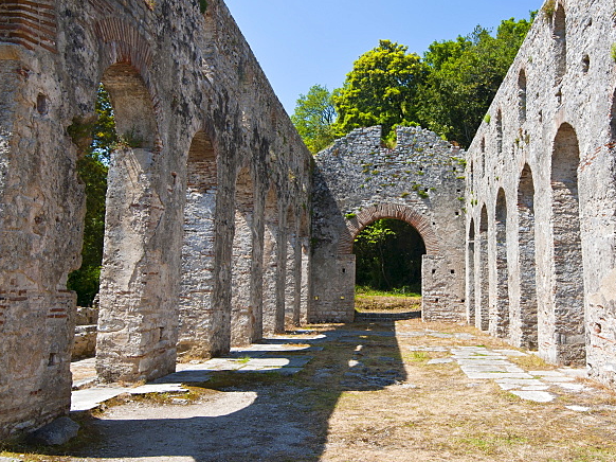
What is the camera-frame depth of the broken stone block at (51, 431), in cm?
493.4
